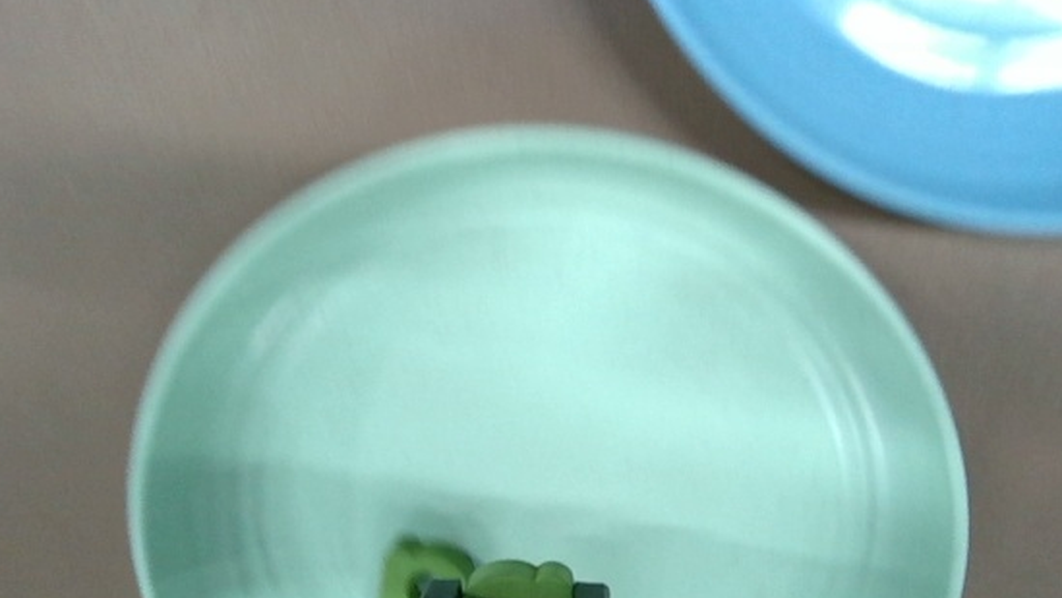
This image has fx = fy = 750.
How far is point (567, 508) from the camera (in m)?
0.20
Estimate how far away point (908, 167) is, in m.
0.16
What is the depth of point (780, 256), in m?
0.16
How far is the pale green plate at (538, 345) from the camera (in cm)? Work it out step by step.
Real span ≈ 18.4 cm
Edge pixels: (148, 388), (961, 463)
Span in the image = √((961 − 148)² + (463 − 388)²) = 816 px
Depth = focal length × real span / span in the image = 750 × 18.4 / 816 = 16.9 cm
